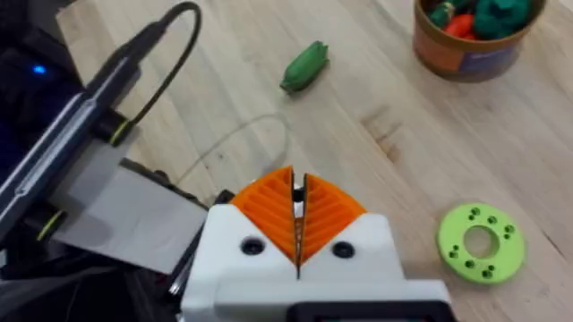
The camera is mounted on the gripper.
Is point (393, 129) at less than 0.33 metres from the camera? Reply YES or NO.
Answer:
NO
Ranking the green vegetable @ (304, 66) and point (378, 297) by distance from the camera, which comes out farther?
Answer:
The green vegetable @ (304, 66)
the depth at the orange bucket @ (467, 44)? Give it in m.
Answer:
0.369 metres
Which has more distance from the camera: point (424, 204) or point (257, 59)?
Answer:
Point (257, 59)
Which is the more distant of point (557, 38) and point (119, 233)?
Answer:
Point (557, 38)
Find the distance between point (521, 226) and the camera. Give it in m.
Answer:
0.389 metres
